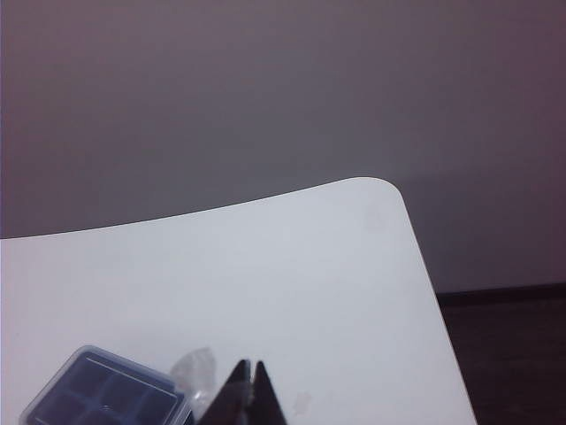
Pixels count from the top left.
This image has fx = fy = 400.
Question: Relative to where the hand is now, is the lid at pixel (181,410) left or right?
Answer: left

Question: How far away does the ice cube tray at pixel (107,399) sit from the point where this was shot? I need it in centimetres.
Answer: 28.0 cm

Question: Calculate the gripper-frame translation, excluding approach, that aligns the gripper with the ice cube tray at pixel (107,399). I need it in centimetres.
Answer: left 11.9 cm, then down 17.6 cm

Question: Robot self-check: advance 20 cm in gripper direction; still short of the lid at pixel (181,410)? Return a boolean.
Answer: false

